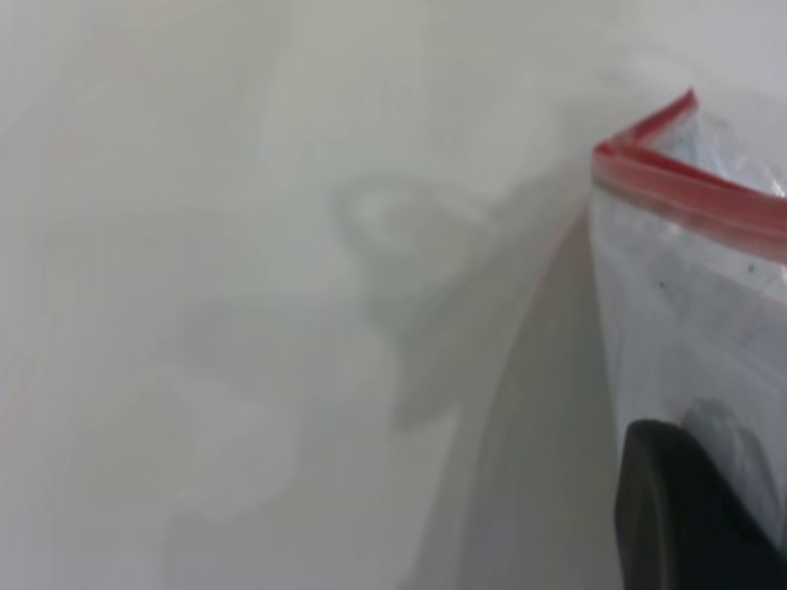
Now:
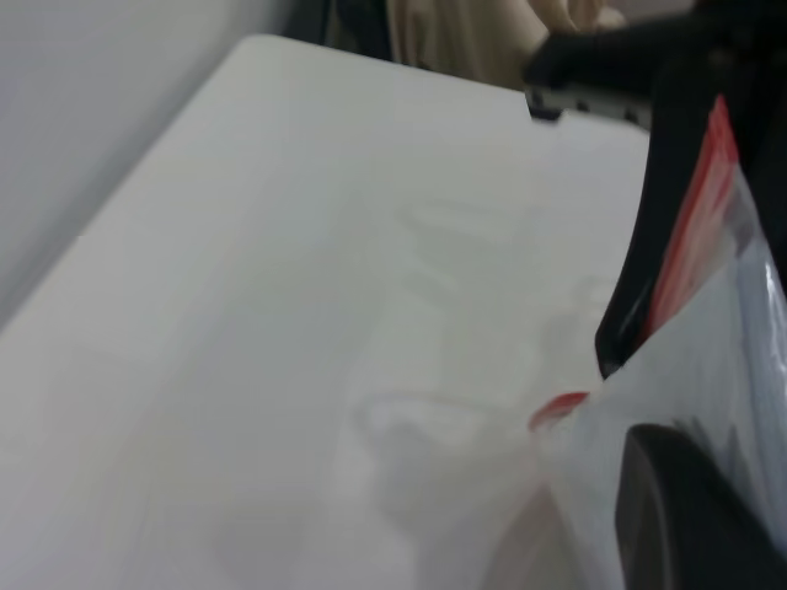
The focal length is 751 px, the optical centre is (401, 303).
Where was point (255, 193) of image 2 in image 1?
out of view
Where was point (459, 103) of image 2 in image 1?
out of view
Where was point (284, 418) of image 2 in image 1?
[185, 200]
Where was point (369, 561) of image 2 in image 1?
[291, 371]
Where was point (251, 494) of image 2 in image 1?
[140, 292]
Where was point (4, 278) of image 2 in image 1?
out of view
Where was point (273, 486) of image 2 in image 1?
[169, 282]
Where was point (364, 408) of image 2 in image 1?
[289, 189]
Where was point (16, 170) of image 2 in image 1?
out of view
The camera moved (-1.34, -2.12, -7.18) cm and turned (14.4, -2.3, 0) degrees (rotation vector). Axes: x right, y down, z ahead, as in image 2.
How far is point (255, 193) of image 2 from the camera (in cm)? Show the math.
Match in image 1: out of view, so can't triangulate
Estimated depth: about 48.2 cm
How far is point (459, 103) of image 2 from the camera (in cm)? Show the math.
Match in image 1: out of view, so can't triangulate
Estimated depth: about 60.3 cm
